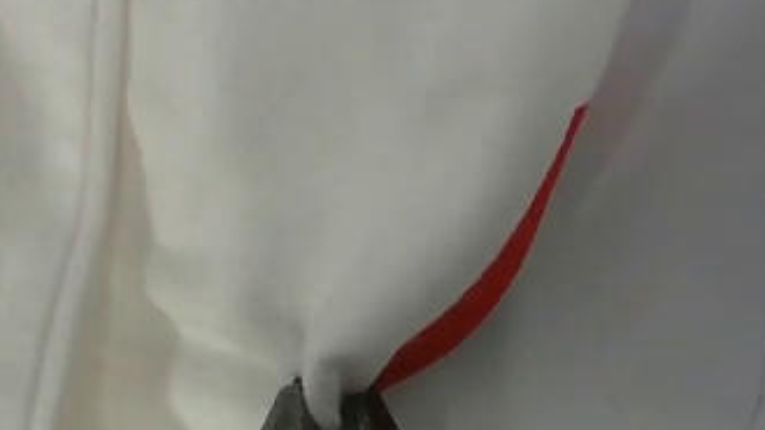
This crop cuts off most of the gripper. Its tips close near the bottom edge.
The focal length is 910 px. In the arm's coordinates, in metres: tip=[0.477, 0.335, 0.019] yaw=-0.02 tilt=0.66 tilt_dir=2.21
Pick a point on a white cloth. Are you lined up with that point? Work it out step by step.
White cloth: at (96, 87)
Spot straight below the gripper: (347, 399)
Offset right in the image ≈ -0.046 m
Offset up in the image ≈ 0.049 m
Image right, in the arm's axes = (cos(yaw), sin(yaw)) = (cos(-0.02), sin(-0.02)) = (1.000, -0.020)
Image up, in the arm's axes = (-sin(yaw), cos(yaw)) = (0.020, 1.000)
Move = offset right × image right + offset up × image up = -0.046 × (1.000, -0.020) + 0.049 × (0.020, 1.000) = (-0.045, 0.050) m
New position = tip + move = (0.477, 0.335) + (-0.045, 0.050) = (0.432, 0.385) m
Distance to move = √((-0.045)² + 0.050²) = 0.067 m
Lined up (within 0.02 m)? 0.067 ≥ 0.02, so no
